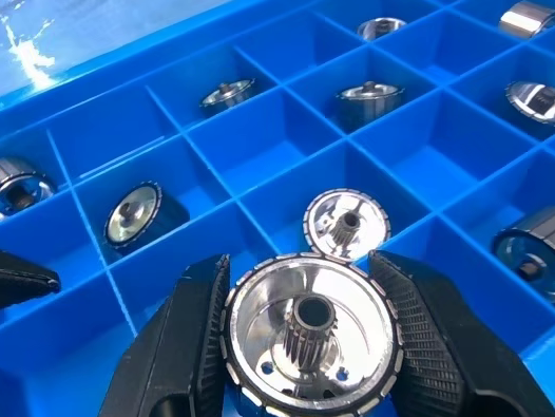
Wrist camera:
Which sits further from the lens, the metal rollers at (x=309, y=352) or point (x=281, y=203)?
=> Looks like point (x=281, y=203).
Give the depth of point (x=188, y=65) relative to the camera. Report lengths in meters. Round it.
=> About 0.22 meters.
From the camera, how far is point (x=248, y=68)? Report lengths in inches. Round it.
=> It's roughly 9 inches from the lens.
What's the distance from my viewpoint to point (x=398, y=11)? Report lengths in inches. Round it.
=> The camera is 10 inches from point (x=398, y=11).
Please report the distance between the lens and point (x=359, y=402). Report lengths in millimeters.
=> 72 millimeters.
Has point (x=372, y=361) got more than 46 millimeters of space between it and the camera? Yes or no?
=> yes
